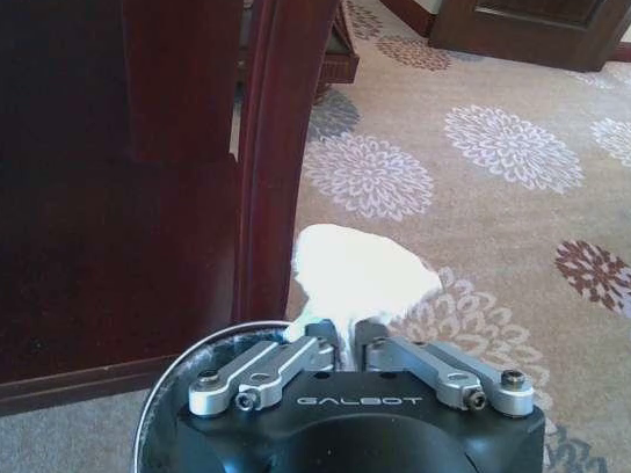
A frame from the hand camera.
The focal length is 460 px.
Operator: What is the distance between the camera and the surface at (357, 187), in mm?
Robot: 998mm
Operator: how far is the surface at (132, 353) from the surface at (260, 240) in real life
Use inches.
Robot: 9.1in
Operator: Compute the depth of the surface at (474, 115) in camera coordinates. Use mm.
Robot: 1386mm
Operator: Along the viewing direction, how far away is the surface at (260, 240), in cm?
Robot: 53.2cm
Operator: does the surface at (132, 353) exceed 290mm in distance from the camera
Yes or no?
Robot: Yes
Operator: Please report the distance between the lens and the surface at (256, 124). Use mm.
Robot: 441mm
